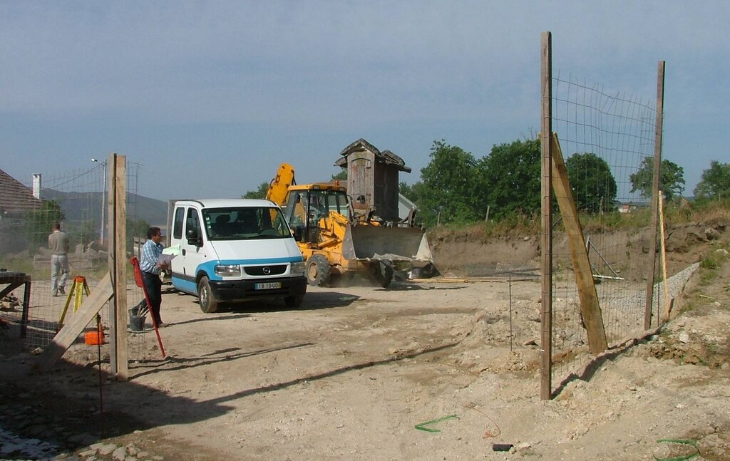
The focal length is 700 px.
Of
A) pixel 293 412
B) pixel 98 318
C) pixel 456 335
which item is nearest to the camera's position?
pixel 293 412

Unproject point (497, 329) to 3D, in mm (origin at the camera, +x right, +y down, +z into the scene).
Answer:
(1809, 1348, 9508)

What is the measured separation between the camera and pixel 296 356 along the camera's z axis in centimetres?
899

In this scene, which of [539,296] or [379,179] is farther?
[379,179]

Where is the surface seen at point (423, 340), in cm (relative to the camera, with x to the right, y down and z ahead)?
(85, 160, 1019)

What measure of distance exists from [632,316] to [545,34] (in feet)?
19.2

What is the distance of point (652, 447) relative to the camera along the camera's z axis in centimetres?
483

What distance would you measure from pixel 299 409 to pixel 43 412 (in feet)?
8.33

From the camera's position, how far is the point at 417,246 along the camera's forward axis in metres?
19.7

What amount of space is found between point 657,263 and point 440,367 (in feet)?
30.2

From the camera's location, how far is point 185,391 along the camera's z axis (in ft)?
24.6

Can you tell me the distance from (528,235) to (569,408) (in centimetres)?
2378

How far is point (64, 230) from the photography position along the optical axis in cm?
988

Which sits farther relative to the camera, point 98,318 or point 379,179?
point 379,179

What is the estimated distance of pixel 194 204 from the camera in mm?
14312

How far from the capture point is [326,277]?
722 inches

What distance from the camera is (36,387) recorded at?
783 cm

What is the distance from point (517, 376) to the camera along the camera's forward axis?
7.26 metres

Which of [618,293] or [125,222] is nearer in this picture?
[125,222]

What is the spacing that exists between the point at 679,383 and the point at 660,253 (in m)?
5.44

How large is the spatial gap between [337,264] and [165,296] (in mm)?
4499

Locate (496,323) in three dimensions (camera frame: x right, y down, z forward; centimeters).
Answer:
(183, 130, 973)

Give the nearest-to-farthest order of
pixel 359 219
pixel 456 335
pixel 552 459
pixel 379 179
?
pixel 552 459 → pixel 456 335 → pixel 359 219 → pixel 379 179
